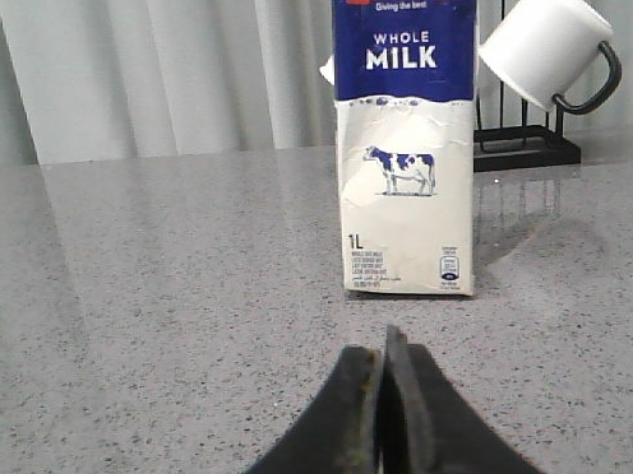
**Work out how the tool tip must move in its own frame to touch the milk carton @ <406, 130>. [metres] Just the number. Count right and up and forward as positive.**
[+0.017, +0.013, +0.226]

